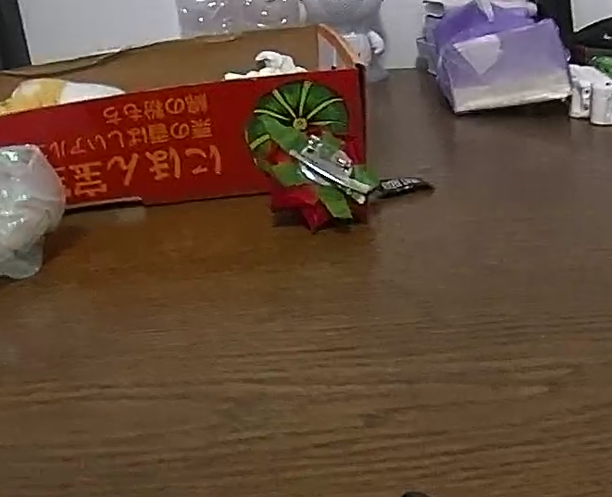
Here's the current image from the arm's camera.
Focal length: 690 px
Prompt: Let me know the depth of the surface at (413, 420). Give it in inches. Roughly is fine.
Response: 9

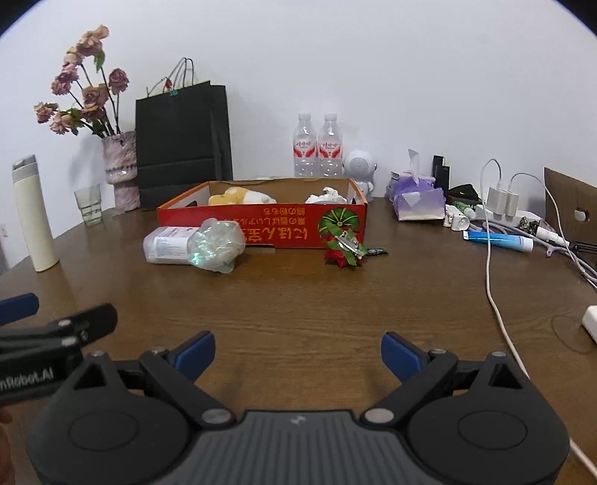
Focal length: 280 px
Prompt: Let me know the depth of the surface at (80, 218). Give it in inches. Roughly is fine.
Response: 34

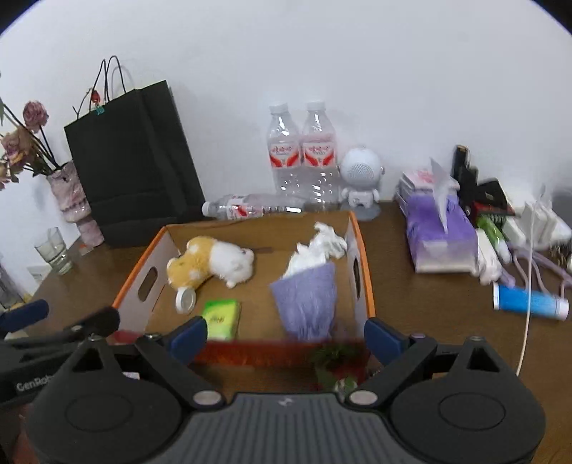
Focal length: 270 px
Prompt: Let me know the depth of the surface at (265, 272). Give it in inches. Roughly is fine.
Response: 17

